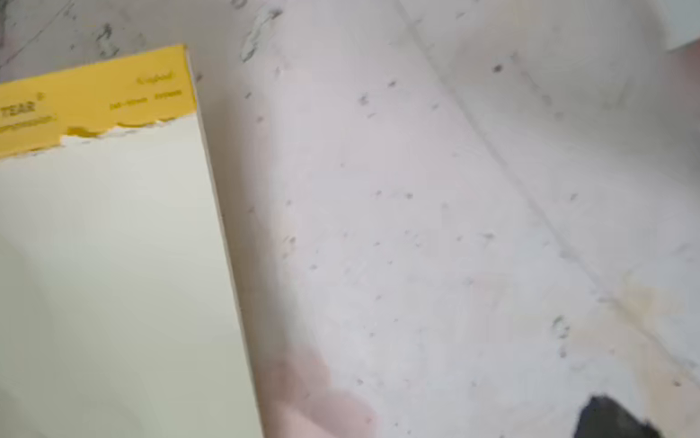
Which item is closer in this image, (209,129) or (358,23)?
(358,23)

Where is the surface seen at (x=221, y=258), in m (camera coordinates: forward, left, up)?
(0.188, 0.040, -0.010)

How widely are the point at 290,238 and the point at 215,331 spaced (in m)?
0.038

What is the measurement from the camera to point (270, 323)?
0.217 meters

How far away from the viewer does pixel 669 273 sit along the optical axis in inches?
6.85

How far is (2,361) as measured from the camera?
169 mm

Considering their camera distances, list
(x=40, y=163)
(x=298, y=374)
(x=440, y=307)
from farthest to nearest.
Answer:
(x=298, y=374) → (x=440, y=307) → (x=40, y=163)

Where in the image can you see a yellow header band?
(42, 114)

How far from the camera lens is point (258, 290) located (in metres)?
0.217

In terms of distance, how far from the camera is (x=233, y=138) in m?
0.209

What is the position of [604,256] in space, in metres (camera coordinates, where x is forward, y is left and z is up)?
(0.178, -0.067, -0.008)

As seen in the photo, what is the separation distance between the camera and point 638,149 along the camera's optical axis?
0.170 metres

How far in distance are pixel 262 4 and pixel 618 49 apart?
10.7 cm

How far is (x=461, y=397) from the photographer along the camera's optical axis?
200 mm

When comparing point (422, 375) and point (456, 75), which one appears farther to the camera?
point (422, 375)

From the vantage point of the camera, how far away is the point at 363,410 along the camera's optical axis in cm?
21.1

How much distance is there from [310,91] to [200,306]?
0.236 ft
